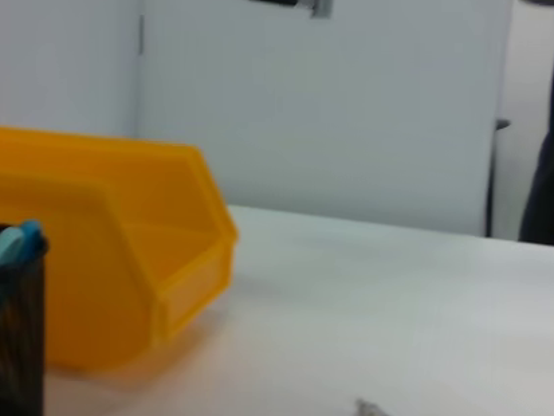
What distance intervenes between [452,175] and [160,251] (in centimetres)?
40.9

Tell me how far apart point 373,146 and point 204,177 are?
1.196ft

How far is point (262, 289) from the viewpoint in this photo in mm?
655

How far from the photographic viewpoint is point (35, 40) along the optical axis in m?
0.723

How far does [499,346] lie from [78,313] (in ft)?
0.935

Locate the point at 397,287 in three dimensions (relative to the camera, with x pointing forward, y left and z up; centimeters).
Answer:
(67.7, -9.7, -6.5)

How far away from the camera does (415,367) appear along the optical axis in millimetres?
532

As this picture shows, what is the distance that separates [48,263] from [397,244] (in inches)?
16.00

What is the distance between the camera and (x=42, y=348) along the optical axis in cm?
39.3

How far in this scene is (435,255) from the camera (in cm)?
77.1

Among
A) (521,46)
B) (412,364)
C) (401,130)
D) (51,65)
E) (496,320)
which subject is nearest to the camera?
(412,364)

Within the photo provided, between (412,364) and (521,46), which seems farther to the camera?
(521,46)

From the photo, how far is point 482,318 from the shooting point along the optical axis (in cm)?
62.2

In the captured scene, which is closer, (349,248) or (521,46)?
(349,248)

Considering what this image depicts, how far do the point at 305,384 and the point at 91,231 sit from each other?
0.517 ft

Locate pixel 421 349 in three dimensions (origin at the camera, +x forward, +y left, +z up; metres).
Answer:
(0.559, -0.096, -0.094)

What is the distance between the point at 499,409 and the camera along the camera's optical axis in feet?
1.592

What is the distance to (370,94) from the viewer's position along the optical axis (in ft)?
2.906

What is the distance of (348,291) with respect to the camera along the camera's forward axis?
2.164 ft

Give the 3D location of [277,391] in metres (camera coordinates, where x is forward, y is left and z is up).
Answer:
(0.486, 0.000, -0.108)

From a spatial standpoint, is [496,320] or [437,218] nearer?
[496,320]

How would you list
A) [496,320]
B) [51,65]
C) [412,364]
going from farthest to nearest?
1. [51,65]
2. [496,320]
3. [412,364]

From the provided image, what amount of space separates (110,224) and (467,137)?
516 mm
